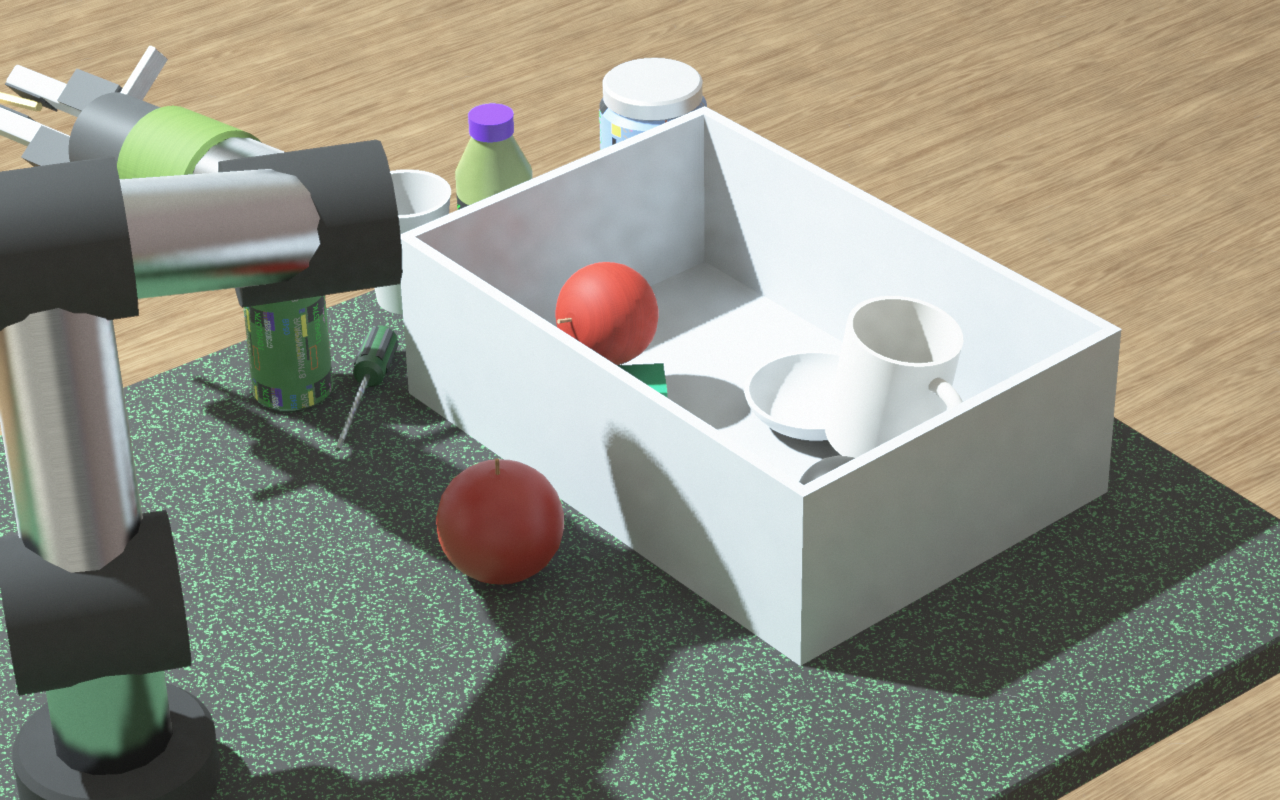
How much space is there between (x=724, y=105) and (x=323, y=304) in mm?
2198

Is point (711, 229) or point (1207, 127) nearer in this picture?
point (711, 229)

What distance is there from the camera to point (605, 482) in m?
1.794

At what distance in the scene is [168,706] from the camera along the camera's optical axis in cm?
159.6

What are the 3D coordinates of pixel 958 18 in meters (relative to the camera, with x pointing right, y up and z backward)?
(0.459, 0.550, -4.259)

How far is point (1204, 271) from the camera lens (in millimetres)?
3667

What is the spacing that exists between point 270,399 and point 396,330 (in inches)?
4.91

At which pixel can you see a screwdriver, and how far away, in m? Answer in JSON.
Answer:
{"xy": [371, 367], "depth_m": 1.939}

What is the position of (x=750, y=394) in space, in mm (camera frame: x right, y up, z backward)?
(71, 4, -1896)

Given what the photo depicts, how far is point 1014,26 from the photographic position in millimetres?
4234

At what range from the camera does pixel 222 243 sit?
1.571 m

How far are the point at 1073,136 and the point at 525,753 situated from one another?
8.097 feet

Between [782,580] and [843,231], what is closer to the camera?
[782,580]

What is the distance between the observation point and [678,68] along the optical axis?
80.95 inches

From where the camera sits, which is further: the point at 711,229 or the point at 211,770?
the point at 711,229

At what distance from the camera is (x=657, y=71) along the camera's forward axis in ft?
6.735

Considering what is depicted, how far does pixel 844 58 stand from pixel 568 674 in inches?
100.95

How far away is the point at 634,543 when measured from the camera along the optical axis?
1795mm
